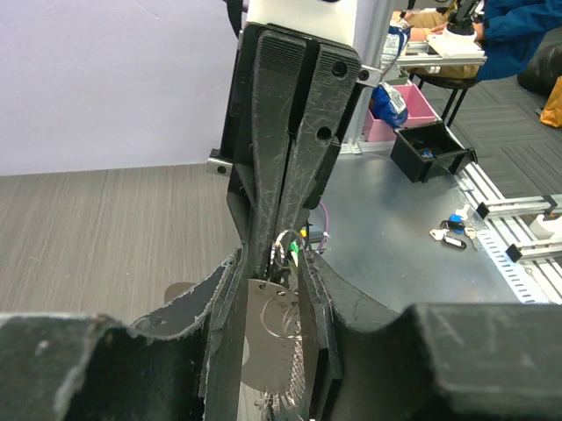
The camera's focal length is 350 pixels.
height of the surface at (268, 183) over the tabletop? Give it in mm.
429mm.
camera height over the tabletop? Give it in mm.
547mm.
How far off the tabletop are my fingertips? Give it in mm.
422mm.
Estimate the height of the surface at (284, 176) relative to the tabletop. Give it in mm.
428mm.
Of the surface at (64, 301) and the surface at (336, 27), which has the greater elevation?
The surface at (336, 27).
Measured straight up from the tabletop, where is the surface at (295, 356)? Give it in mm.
374mm.
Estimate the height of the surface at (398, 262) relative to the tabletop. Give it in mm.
0mm.
